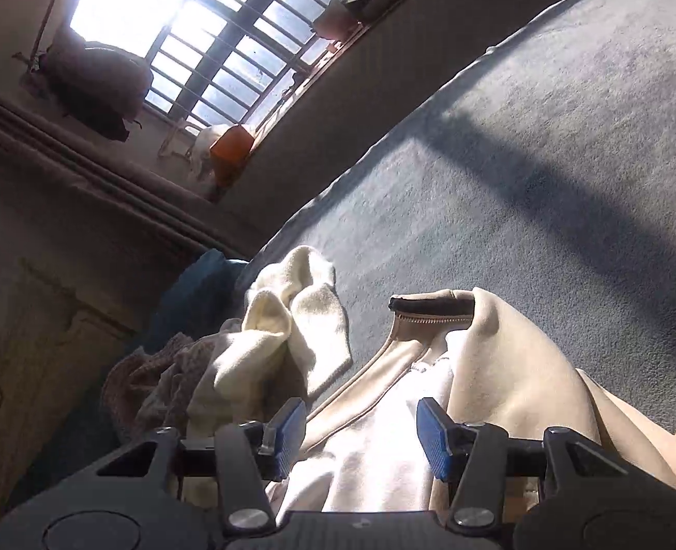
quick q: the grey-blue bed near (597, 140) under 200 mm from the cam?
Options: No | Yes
No
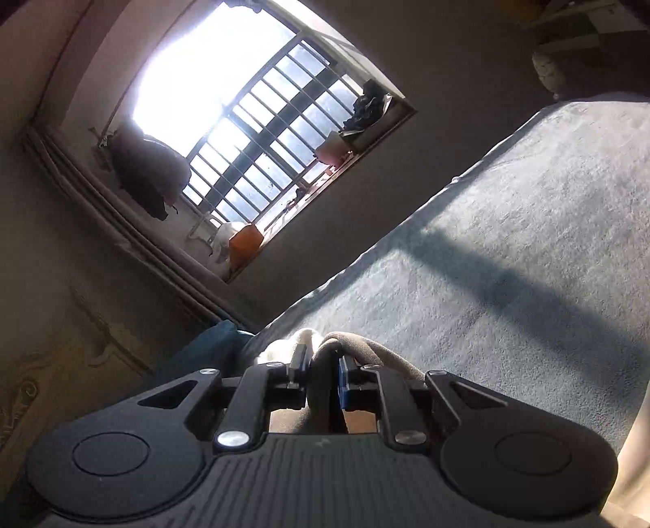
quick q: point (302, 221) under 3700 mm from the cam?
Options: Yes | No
Yes
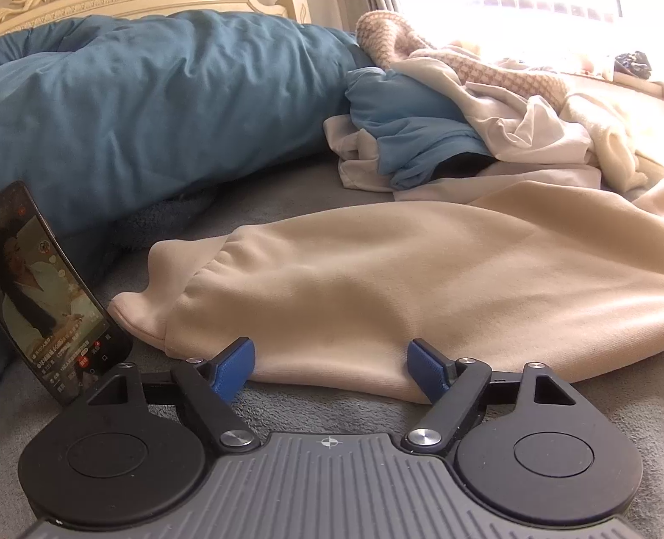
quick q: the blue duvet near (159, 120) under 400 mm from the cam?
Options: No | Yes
Yes
